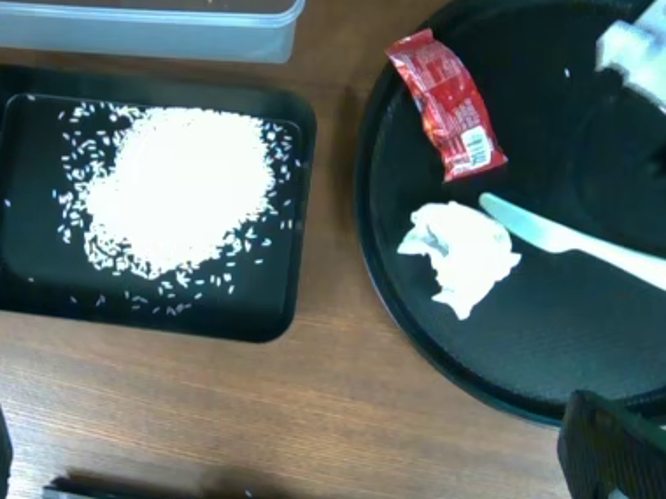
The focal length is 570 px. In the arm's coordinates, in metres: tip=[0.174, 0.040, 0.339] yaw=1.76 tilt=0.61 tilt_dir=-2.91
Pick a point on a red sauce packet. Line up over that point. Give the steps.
Red sauce packet: at (433, 72)
Going straight down, the gripper lands at: (300, 336)
Gap right in the image ≈ 0.099 m
Gap up in the image ≈ 0.199 m
Image right, in the arm's axes = (cos(yaw), sin(yaw)) = (cos(1.76), sin(1.76)) = (-0.188, 0.982)
Image up, in the arm's axes = (-sin(yaw), cos(yaw)) = (-0.982, -0.188)
Move = gap right × image right + gap up × image up = 0.099 × (-0.188, 0.982) + 0.199 × (-0.982, -0.188) = (-0.214, 0.060) m
Target = tip + move = (0.174, 0.040) + (-0.214, 0.060) = (-0.040, 0.100) m
Length of the move = √((-0.214)² + 0.060²) = 0.222 m
Lined up before moving (within 0.02 m)? 0.222 ≥ 0.02, so no
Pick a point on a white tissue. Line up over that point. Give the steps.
White tissue: at (456, 233)
Going straight down, the gripper lands at: (300, 336)
Gap right in the image ≈ 0.116 m
Gap up in the image ≈ 0.078 m
Image right, in the arm's axes = (cos(yaw), sin(yaw)) = (cos(1.76), sin(1.76)) = (-0.188, 0.982)
Image up, in the arm's axes = (-sin(yaw), cos(yaw)) = (-0.982, -0.188)
Move = gap right × image right + gap up × image up = 0.116 × (-0.188, 0.982) + 0.078 × (-0.982, -0.188) = (-0.098, 0.099) m
Target = tip + move = (0.174, 0.040) + (-0.098, 0.099) = (0.076, 0.139) m
Length of the move = √((-0.098)² + 0.099²) = 0.139 m
Lined up before moving (within 0.02 m)? 0.139 ≥ 0.02, so no
